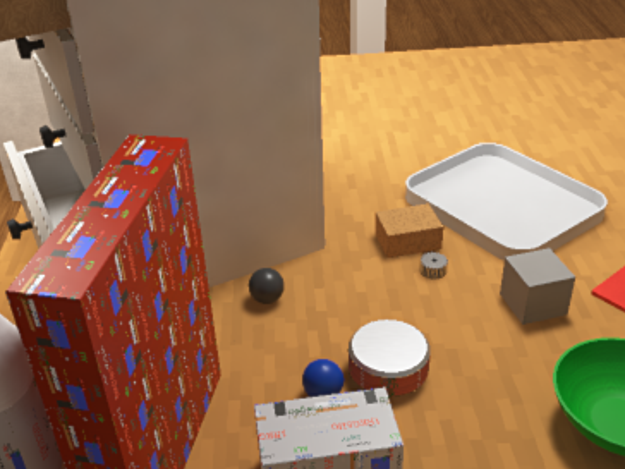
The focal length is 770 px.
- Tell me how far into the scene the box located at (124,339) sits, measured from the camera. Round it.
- 56 cm
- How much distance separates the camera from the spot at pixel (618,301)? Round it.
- 90 cm
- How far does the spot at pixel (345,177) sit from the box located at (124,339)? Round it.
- 63 cm
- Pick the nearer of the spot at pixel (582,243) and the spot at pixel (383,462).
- The spot at pixel (383,462)
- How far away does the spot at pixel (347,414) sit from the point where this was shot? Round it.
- 68 cm
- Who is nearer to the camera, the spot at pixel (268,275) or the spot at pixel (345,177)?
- The spot at pixel (268,275)
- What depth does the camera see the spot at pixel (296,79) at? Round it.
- 85 cm
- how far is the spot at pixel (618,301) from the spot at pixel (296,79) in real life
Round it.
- 44 cm
